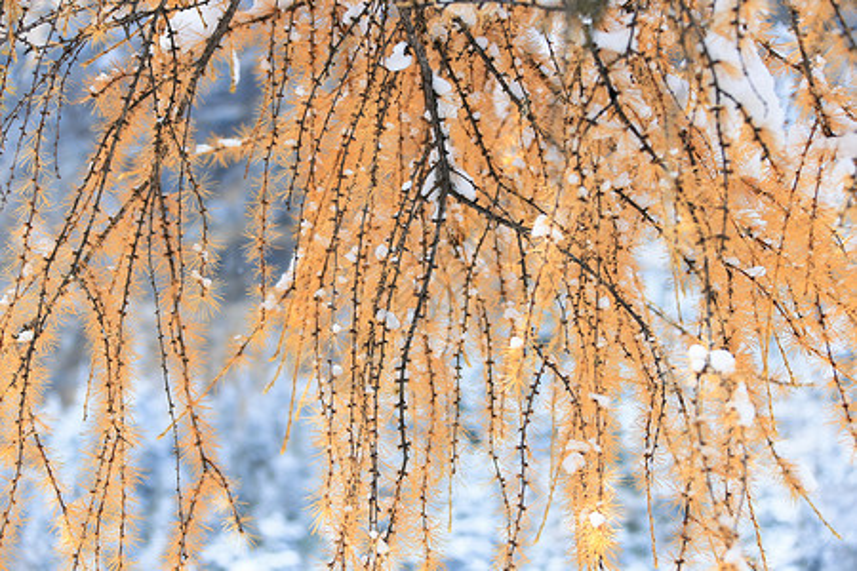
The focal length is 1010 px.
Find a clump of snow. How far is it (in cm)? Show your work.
Position in the image: (747, 86)
Opposite edges: (713, 33), (777, 143)
Size in pixels = sqrt((777 - 713)**2 + (143 - 33)**2) = 127 px
Physical size ~ 12.0 cm
Depth = focal length * physical size / size in pixels = 1010 * 12.0 / 127 = 95.4 cm
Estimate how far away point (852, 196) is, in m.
0.89
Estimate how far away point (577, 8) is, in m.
0.91
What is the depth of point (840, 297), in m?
1.24
